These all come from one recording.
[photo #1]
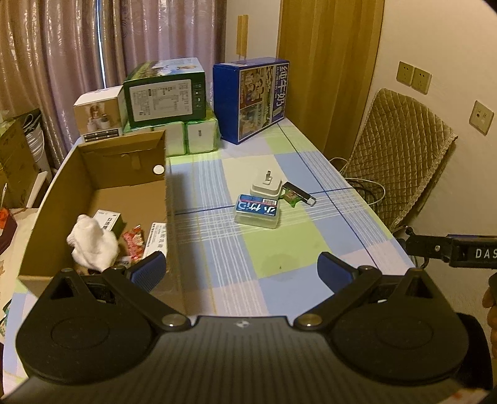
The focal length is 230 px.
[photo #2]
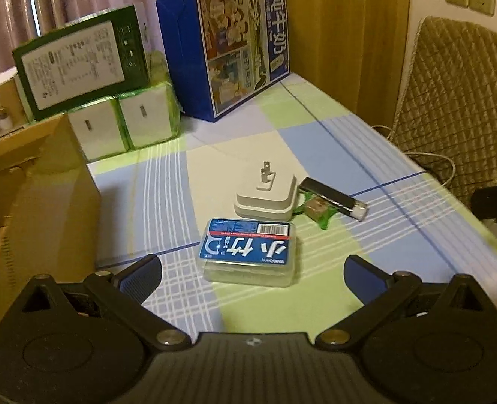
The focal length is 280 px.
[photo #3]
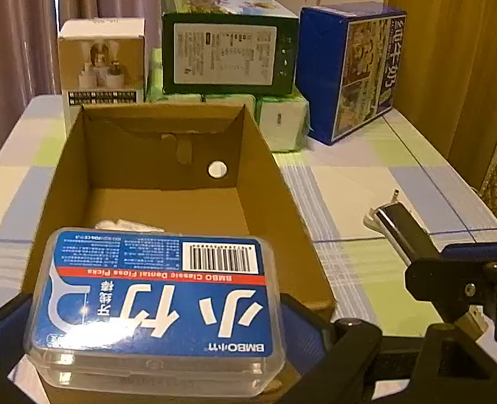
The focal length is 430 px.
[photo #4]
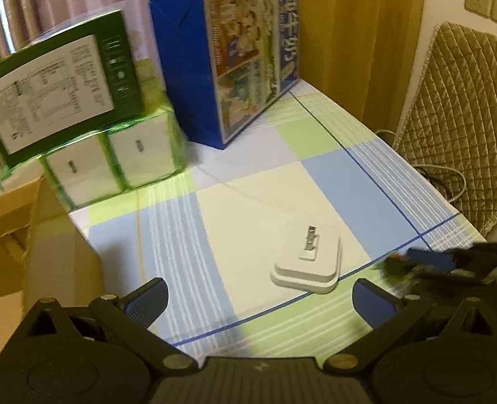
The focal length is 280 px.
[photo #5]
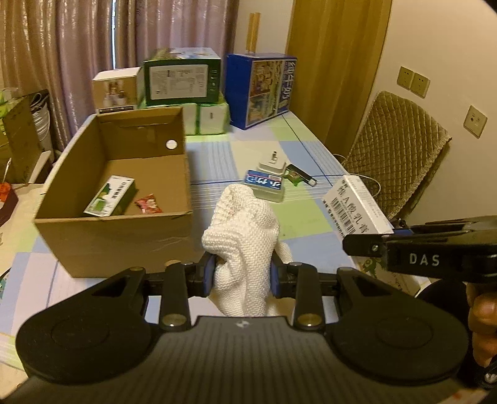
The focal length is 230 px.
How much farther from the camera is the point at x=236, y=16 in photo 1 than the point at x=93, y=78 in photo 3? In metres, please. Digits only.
0.363
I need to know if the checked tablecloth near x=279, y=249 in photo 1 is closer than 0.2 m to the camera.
no
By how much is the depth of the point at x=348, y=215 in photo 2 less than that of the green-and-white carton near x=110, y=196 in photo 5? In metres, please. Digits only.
0.090
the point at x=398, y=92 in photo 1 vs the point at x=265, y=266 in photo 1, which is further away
point at x=398, y=92 in photo 1
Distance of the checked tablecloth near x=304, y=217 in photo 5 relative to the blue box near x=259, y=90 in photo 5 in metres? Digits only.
0.425
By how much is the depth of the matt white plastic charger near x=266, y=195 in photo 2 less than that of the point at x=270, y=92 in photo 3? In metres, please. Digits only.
0.376
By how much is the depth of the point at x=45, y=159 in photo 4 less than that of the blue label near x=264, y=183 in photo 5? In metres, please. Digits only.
0.197
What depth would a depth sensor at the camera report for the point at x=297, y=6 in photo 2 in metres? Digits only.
0.550
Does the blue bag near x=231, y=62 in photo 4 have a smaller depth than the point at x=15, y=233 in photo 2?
no
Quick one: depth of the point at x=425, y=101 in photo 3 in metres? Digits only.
1.006
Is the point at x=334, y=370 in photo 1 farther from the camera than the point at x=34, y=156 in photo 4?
no
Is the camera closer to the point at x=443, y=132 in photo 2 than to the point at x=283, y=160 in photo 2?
no
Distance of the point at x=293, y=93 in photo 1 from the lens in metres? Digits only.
0.827
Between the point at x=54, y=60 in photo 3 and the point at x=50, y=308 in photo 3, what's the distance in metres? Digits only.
1.625
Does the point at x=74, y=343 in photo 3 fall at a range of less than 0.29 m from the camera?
yes
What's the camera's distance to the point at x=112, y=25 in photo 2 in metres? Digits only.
0.292
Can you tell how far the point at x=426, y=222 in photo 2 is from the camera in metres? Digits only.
0.272
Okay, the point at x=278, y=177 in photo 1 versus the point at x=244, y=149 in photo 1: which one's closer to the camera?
point at x=278, y=177 in photo 1
